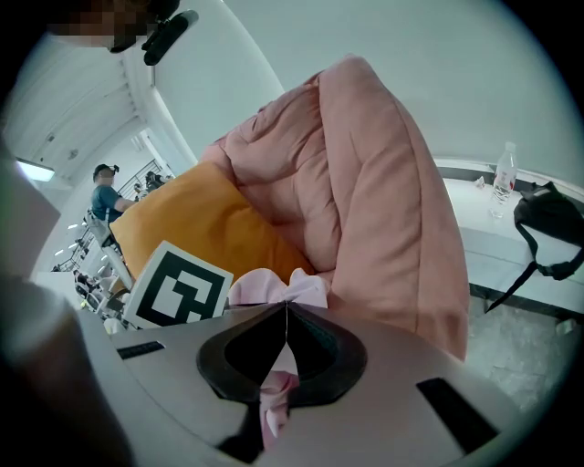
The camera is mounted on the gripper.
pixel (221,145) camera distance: 45 cm
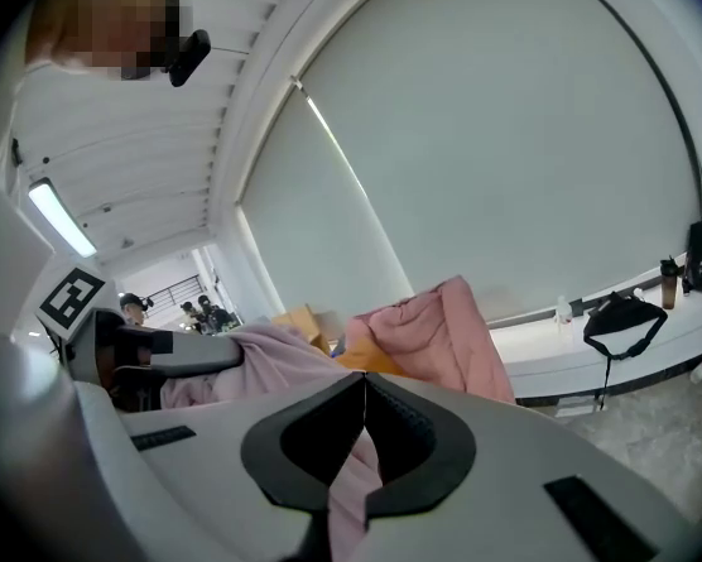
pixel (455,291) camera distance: 71 cm
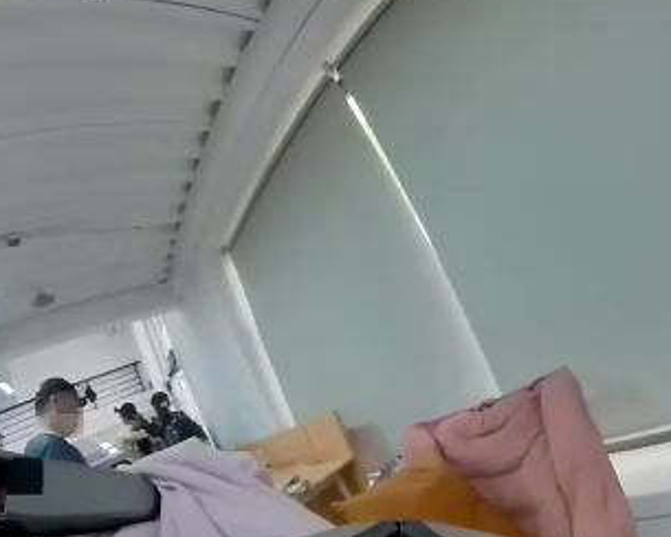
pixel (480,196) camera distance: 117 cm
